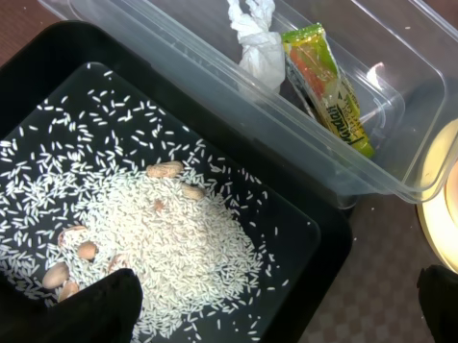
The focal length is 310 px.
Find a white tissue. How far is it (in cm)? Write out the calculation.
Position in the image: (263, 61)
Opposite edges: (243, 48), (280, 40)
Size in the image = √((280 − 243)² + (48 − 40)²) = 38 px
True size ≈ 3.2 cm
Depth = focal length × true size ÷ size in the image = 310 × 3.2 ÷ 38 = 26.1 cm
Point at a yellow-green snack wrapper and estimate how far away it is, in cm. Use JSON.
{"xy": [320, 83], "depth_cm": 27.8}
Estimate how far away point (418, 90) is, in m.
0.289
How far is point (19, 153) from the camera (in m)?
0.226
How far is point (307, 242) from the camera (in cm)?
27.5
